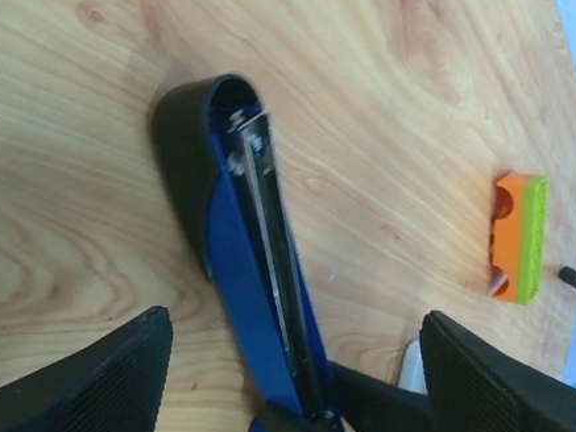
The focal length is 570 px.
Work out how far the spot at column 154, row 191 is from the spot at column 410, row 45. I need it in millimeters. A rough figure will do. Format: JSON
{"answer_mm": 176}

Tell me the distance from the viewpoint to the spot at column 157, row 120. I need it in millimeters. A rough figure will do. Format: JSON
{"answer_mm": 170}

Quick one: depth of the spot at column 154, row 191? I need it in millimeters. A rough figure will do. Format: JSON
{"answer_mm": 176}

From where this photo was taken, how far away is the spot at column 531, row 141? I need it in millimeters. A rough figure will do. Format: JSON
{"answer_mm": 498}

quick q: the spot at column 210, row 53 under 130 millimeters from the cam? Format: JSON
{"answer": false}

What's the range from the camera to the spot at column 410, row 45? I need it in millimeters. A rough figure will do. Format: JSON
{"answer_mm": 294}

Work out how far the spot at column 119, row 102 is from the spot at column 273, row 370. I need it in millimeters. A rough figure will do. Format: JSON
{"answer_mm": 106}

